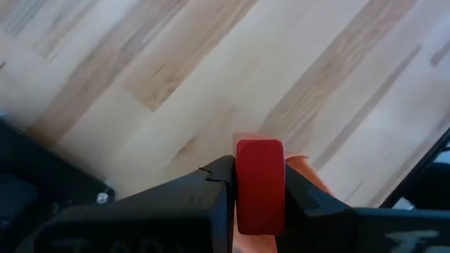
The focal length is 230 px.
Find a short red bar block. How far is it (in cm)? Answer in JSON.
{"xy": [260, 152], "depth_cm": 7.3}
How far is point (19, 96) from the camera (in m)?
0.188
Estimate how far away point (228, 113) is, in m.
0.240
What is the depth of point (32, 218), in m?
0.175
